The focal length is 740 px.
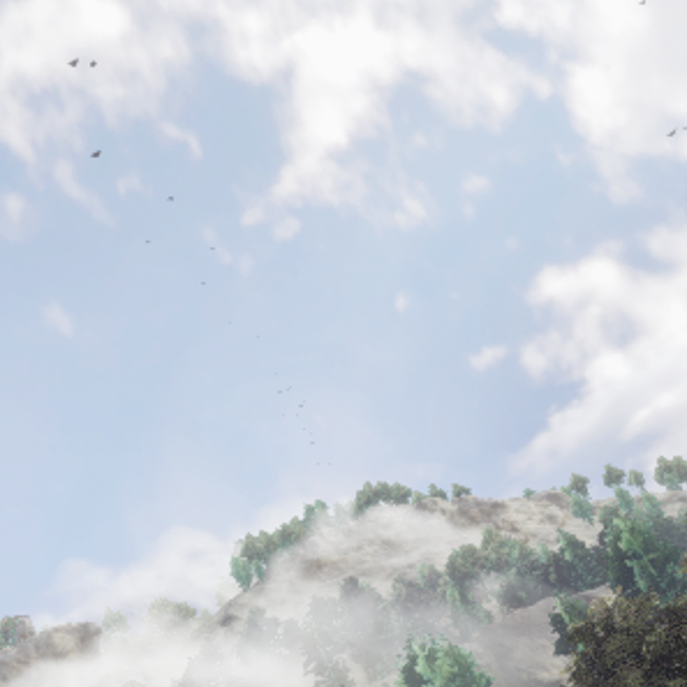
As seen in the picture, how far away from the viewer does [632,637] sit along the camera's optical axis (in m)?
24.3

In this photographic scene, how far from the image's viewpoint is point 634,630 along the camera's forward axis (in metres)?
24.2

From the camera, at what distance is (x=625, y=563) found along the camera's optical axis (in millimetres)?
55232

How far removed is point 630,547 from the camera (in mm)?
53849

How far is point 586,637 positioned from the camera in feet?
83.5

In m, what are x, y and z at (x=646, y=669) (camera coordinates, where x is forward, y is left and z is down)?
(23.59, -10.59, 11.54)

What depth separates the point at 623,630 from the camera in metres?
24.2

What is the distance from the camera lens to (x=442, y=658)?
53597mm

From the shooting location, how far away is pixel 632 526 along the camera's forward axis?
54974 millimetres

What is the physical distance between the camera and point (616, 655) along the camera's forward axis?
24091mm
